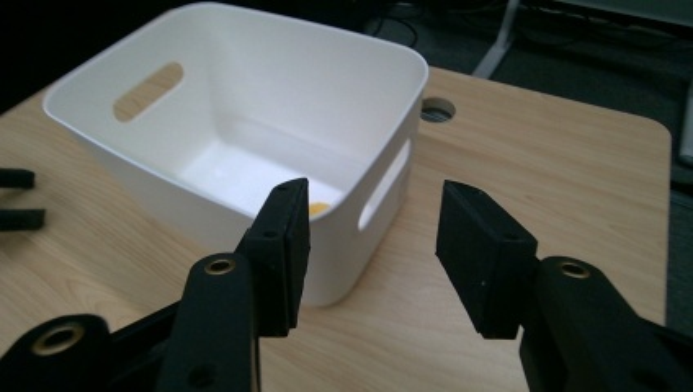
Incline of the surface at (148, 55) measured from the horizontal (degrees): 88 deg
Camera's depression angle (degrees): 53 deg
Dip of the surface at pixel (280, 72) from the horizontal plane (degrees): 84 deg
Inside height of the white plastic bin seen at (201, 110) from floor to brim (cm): 14.5 cm
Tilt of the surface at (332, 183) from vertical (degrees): 83 deg
